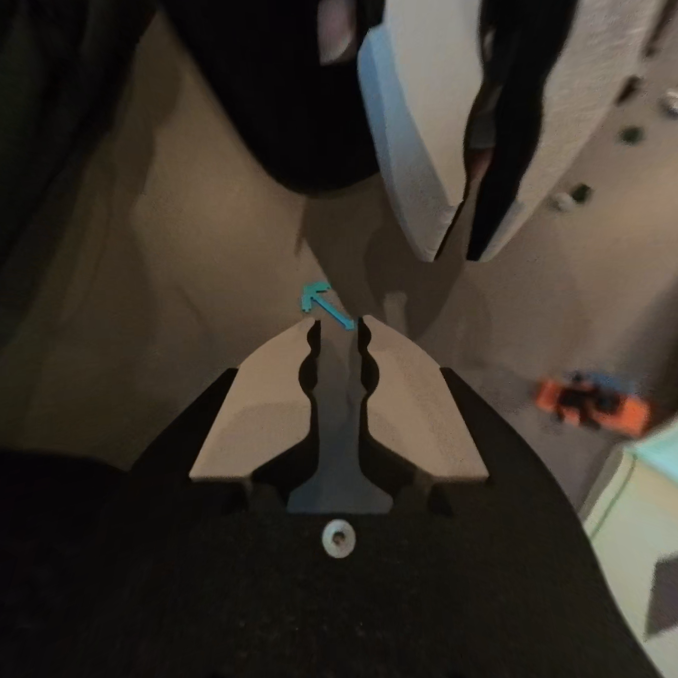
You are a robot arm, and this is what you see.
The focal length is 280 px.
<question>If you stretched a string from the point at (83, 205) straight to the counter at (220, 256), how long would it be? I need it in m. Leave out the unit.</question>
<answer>0.081</answer>
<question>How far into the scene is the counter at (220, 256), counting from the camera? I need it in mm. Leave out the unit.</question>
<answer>161</answer>
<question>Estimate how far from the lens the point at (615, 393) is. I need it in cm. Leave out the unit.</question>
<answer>12.4</answer>
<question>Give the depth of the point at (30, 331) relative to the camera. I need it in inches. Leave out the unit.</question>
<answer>6.1</answer>
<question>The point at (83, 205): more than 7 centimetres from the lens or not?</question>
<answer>yes</answer>
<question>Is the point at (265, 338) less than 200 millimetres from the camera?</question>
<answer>yes</answer>
